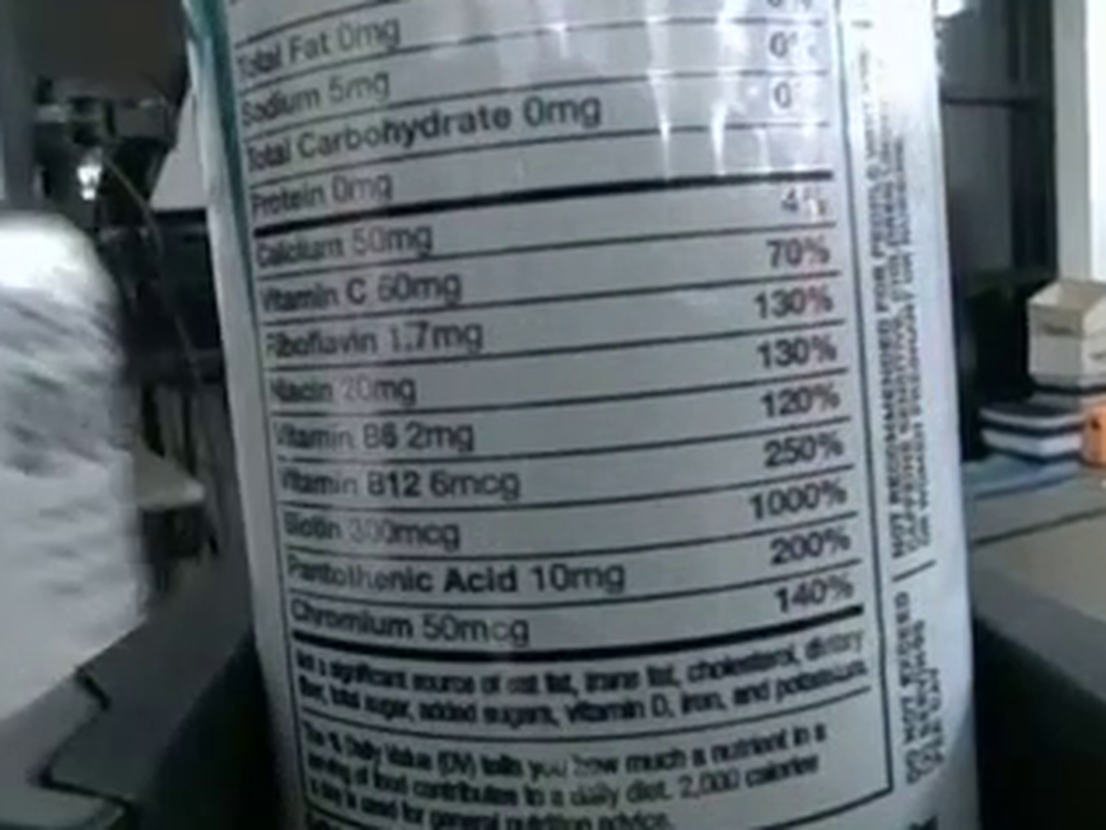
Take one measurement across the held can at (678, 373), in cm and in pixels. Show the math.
Real span ≈ 4.5 cm
Opposite edges: (232, 402), (948, 356)
Apparent span = sqrt((948 - 232)^2 + (402 - 356)^2) = 717 px
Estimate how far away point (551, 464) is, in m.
0.061
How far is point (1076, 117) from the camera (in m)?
4.699
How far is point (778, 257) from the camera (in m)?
0.062
